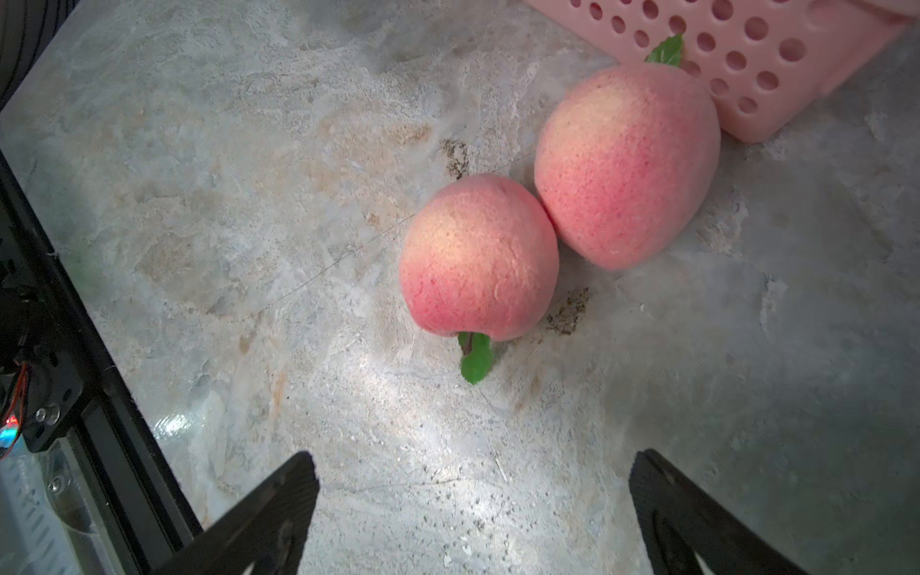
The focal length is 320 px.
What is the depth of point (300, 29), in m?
0.260
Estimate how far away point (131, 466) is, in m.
0.230
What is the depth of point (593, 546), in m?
0.157
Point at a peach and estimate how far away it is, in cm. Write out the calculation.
Position in the image: (480, 250)
Edge pixels: (473, 331), (487, 175)
Size in pixels = sqrt((487 - 473)**2 + (331 - 175)**2) = 157 px
Physical size ~ 6.3 cm
Distance = focal length * physical size / size in pixels = 320 * 6.3 / 157 = 12.8 cm
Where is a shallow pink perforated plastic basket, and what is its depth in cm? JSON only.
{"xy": [771, 52], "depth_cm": 12.4}
